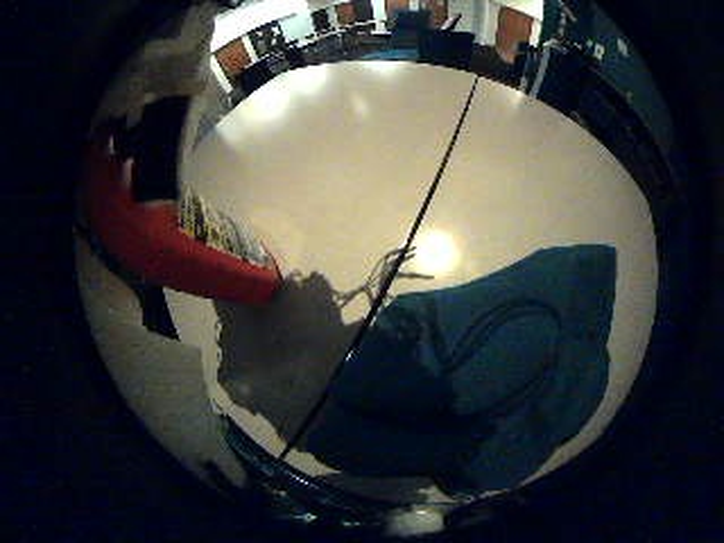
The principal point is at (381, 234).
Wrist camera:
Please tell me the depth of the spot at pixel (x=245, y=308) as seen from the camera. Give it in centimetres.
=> 13.4 cm.
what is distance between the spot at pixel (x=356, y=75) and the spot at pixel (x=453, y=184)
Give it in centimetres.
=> 41.5 cm.
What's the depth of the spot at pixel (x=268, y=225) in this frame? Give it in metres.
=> 0.172 m.
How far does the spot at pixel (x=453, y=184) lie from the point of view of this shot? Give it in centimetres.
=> 17.4 cm.
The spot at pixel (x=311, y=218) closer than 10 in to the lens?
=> Yes.
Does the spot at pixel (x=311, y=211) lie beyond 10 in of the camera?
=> No.
